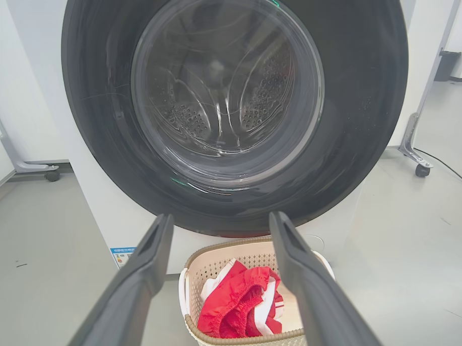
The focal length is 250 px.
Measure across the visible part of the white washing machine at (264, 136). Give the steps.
Real size ≈ 51.6 cm
Edges: (61, 136), (389, 136)
Size in pixels = 389 - 61 = 328 px
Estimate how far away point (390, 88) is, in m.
0.301
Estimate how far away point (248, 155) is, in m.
0.494
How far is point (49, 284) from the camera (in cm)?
65.2
